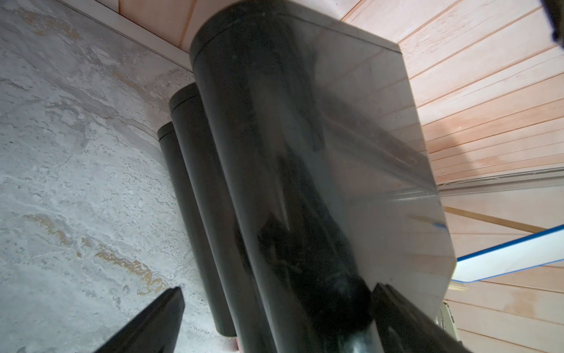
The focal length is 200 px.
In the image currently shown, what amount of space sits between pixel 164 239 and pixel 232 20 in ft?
0.642

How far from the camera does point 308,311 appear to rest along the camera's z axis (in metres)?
0.083

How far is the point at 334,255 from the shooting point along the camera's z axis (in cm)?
8.7

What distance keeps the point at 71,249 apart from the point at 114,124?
110 mm

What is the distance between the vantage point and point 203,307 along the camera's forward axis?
21.5 cm

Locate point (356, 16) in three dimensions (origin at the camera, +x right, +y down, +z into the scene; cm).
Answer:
(8.1, -16.4, 22.6)

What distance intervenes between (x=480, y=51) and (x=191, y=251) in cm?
41.8

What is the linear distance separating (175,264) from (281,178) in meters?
0.183

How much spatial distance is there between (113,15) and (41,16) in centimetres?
5.9

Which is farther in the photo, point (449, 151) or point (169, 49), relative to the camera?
point (449, 151)

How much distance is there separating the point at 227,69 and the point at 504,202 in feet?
2.778

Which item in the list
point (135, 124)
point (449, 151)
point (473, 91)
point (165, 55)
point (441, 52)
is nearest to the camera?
point (135, 124)

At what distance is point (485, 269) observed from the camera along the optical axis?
412 mm

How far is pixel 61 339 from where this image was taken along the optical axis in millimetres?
150

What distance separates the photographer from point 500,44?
25.4 cm

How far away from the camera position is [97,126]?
0.187 m

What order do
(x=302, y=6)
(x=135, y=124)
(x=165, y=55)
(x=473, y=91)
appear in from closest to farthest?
(x=302, y=6) → (x=135, y=124) → (x=165, y=55) → (x=473, y=91)

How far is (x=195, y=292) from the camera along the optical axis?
0.700 feet

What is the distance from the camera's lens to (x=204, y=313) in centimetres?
21.5

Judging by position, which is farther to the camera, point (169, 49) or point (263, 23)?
point (169, 49)

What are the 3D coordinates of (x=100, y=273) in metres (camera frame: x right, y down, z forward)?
(-0.158, 0.079, 0.171)

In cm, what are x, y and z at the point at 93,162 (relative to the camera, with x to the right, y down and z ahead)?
(-17.3, -1.2, 18.1)

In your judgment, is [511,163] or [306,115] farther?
[511,163]
